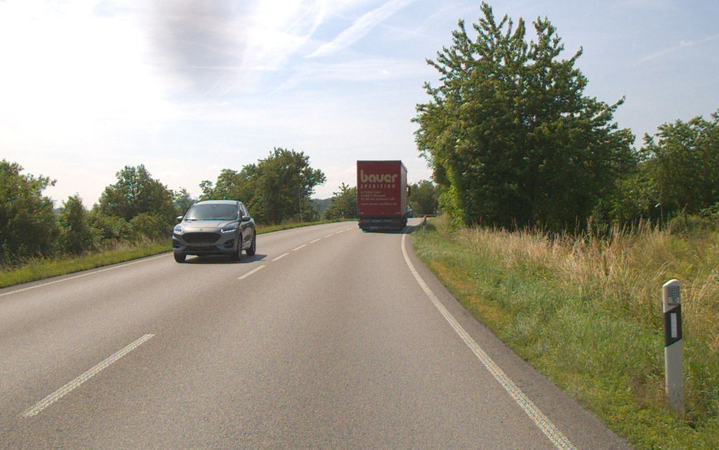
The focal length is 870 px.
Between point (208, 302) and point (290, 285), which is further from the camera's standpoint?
point (290, 285)

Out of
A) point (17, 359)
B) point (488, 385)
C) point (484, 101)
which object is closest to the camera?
point (488, 385)

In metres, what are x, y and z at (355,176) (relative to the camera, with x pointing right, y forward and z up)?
(-0.21, 48.71, 2.62)

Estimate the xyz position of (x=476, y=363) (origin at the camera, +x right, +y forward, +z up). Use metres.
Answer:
(1.14, 8.49, -1.28)

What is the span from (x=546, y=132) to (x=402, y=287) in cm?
1727

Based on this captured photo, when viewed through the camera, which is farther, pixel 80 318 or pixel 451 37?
pixel 451 37

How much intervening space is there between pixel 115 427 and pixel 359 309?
6.98 m

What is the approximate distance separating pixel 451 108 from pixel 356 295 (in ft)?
74.6

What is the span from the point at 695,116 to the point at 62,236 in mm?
41330

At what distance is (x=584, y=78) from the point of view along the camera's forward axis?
34.3 m

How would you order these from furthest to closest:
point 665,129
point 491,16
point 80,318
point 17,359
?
point 665,129, point 491,16, point 80,318, point 17,359

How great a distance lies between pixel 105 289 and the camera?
626 inches

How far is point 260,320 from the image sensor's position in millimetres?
11624

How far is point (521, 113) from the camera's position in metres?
34.2

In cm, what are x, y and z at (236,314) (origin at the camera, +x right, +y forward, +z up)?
(-172, 1212, -119)

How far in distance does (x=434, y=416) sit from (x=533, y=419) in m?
0.72

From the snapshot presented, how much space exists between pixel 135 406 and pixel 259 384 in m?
1.13

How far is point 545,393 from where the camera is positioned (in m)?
7.19

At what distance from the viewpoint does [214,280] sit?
58.3 feet

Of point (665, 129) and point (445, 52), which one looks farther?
point (665, 129)

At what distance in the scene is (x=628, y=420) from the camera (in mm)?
6181

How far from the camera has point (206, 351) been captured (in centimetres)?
903

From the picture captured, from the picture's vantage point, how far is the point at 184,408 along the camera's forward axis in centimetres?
654
